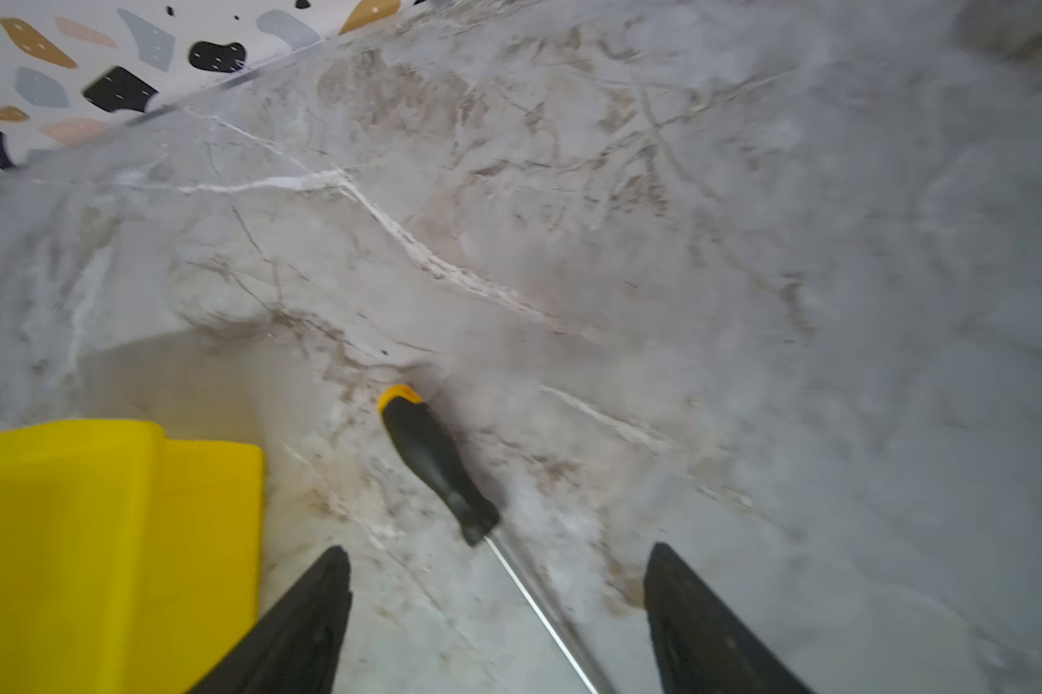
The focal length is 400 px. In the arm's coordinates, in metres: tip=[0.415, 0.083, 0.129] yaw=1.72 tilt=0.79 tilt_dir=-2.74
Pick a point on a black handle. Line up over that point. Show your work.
Black handle: at (437, 462)
Where the gripper would land: (550, 511)
Error right in the image ≈ -0.051 m
Error up in the image ≈ 0.023 m
Image right, in the arm's axes = (cos(yaw), sin(yaw)) = (cos(1.72), sin(1.72)) = (-0.149, 0.989)
Image up, in the arm's axes = (-sin(yaw), cos(yaw)) = (-0.989, -0.149)
Move = error right × image right + error up × image up = -0.051 × (-0.149, 0.989) + 0.023 × (-0.989, -0.149) = (-0.015, -0.054) m
Target = tip + move = (0.415, 0.083) + (-0.015, -0.054) = (0.400, 0.029) m
Distance to move = √((-0.015)² + (-0.054)²) = 0.056 m
Already lined up (within 0.02 m)? 0.056 ≥ 0.02, so no
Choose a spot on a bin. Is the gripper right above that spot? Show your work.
Bin: at (97, 541)
Where the gripper would land: (550, 511)
Error right in the image ≈ -0.282 m
Error up in the image ≈ -0.019 m
Image right, in the arm's axes = (cos(yaw), sin(yaw)) = (cos(1.72), sin(1.72)) = (-0.149, 0.989)
Image up, in the arm's axes = (-sin(yaw), cos(yaw)) = (-0.989, -0.149)
Move = error right × image right + error up × image up = -0.282 × (-0.149, 0.989) + (-0.019) × (-0.989, -0.149) = (0.061, -0.276) m
Target = tip + move = (0.415, 0.083) + (0.061, -0.276) = (0.476, -0.193) m
Distance to move = √(0.061² + (-0.276)²) = 0.283 m
Lined up (within 0.02 m)? 0.283 ≥ 0.02, so no
